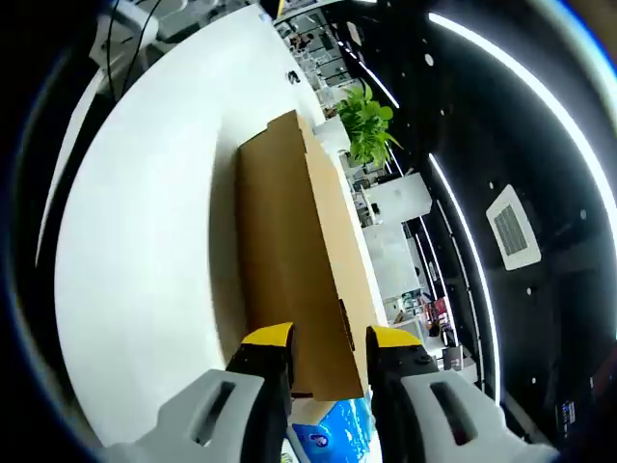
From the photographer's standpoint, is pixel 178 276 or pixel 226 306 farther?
pixel 226 306

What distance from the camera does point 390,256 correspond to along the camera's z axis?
121.7cm

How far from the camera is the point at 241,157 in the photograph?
229mm

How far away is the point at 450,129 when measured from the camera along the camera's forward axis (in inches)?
105.65

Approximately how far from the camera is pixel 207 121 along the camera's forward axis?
0.194m

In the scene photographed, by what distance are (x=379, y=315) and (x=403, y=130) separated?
16.830 ft

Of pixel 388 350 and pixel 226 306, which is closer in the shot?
pixel 388 350

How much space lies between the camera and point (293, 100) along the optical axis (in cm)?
65.9

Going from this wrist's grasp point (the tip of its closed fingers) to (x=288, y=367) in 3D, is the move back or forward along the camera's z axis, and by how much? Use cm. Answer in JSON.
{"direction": "back", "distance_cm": 5.3}

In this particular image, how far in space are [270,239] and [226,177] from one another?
0.341 feet

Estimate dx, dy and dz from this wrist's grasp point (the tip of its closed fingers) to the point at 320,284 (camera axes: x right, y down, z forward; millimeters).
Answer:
(-13, -20, 20)

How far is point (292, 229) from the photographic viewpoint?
0.553ft

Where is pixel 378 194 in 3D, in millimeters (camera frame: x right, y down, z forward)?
(1557, -1160, 5444)

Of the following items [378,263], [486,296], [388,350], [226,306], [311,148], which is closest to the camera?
[388,350]

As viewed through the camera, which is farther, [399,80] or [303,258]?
[399,80]

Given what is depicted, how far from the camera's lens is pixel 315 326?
140mm

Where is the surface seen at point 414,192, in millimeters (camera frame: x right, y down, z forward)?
(2514, -1196, 5103)

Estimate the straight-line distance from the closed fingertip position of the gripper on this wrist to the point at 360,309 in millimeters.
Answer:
62

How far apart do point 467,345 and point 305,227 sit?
6.210 metres

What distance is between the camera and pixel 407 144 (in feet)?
15.137

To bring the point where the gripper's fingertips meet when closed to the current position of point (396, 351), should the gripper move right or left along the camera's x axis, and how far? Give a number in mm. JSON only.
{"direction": "right", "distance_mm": 22}

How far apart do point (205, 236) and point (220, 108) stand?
19.7 cm

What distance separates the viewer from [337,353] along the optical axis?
12.9cm

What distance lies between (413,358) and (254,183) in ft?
0.669

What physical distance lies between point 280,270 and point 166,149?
15.6 centimetres

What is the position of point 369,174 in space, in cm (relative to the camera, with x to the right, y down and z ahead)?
(133.6, -175.3, 547.2)

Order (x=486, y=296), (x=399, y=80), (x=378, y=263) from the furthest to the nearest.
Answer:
(x=399, y=80) > (x=486, y=296) > (x=378, y=263)
